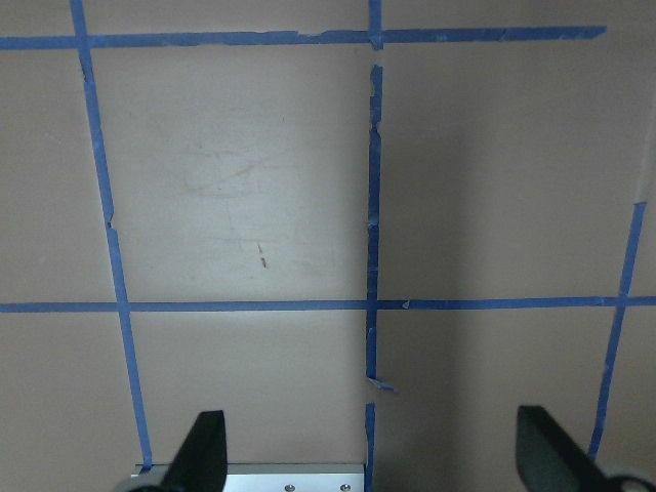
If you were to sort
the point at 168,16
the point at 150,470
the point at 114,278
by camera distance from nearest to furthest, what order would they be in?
the point at 168,16 → the point at 114,278 → the point at 150,470

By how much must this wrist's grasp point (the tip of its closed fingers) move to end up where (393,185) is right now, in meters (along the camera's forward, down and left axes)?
(0.263, -0.113, -0.043)

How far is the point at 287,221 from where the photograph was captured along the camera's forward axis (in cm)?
43.4

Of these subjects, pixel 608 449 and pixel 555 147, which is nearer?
pixel 555 147

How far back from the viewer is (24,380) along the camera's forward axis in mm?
489

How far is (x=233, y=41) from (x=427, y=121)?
174 mm

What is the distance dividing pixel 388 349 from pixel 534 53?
0.295 meters

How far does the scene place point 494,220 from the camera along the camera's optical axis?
43.3 centimetres

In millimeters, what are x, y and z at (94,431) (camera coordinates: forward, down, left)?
(508, 196, 253)

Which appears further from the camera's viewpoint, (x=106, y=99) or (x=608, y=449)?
(x=608, y=449)

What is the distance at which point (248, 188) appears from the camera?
1.393ft

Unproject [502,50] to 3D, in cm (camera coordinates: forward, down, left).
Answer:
(38.8, -16.1, -14.0)

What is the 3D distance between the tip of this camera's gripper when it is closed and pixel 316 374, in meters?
0.334

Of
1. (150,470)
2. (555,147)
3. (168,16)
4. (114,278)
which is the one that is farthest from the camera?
(150,470)

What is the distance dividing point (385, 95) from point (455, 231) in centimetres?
13.7

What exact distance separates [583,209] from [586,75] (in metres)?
0.116

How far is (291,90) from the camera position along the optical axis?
0.398 metres

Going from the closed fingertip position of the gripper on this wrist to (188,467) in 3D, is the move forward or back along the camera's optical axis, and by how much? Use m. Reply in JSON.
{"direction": "back", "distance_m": 0.047}

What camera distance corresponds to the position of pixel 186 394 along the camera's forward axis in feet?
1.619

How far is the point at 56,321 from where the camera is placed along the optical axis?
1.532 ft

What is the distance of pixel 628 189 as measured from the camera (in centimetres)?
42.4

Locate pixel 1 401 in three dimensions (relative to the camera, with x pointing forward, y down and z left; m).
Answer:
(0.497, 0.161, 0.346)

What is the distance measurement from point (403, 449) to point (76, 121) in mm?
454

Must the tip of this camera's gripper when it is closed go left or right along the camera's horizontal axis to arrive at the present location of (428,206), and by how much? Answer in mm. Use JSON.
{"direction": "right", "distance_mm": 76}

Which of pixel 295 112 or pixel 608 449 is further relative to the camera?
pixel 608 449

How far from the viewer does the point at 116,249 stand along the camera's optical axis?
1.454 ft

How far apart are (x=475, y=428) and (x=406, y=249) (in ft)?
0.716
